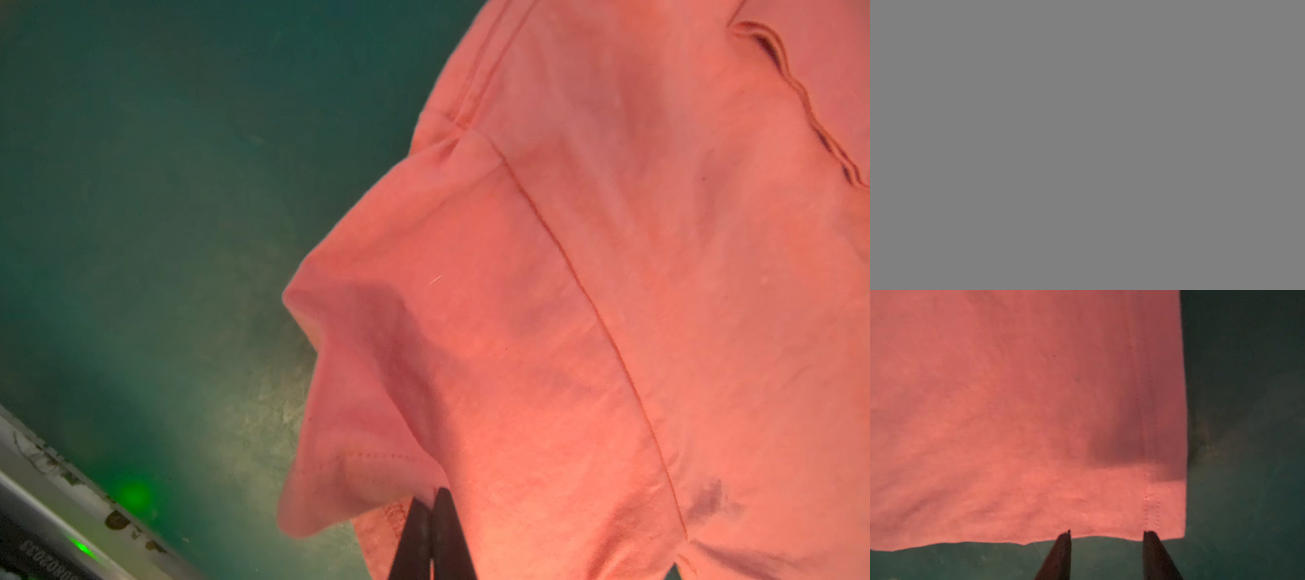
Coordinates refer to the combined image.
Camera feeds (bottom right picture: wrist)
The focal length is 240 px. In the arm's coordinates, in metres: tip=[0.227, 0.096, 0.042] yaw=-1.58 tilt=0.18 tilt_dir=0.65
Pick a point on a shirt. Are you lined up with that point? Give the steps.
Shirt: pixel (947, 380)
Where the gripper would land: (1107, 495)
Error right in the picture ≈ -0.074 m
Error up in the picture ≈ 0.056 m
Picture right, in the arm's axes = (cos(yaw), sin(yaw)) = (cos(-1.58), sin(-1.58)) = (-0.009, -1.000)
Picture up, in the arm's axes = (-sin(yaw), cos(yaw)) = (1.000, -0.009)
Move = error right × picture right + error up × picture up = -0.074 × (-0.009, -1.000) + 0.056 × (1.000, -0.009) = (0.057, 0.073) m
Target = tip + move = (0.227, 0.096) + (0.057, 0.073) = (0.284, 0.169) m
Length of the move = √(0.057² + 0.073²) = 0.093 m
Lined up (within 0.02 m)? 0.093 ≥ 0.02, so no
